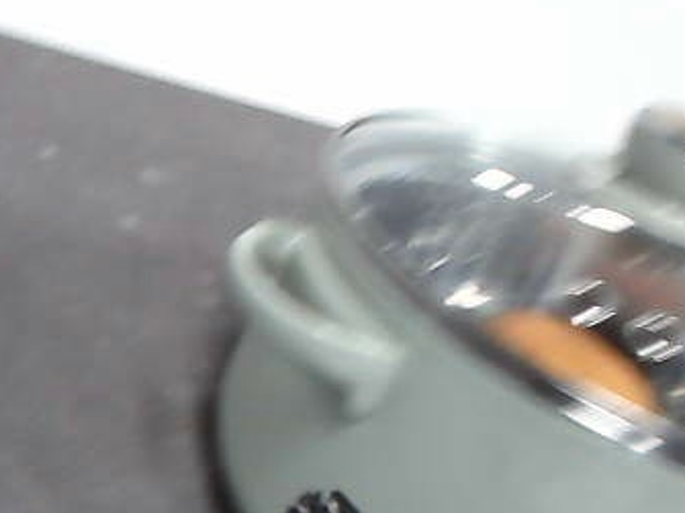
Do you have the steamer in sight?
yep

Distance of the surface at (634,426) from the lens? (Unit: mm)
247 mm

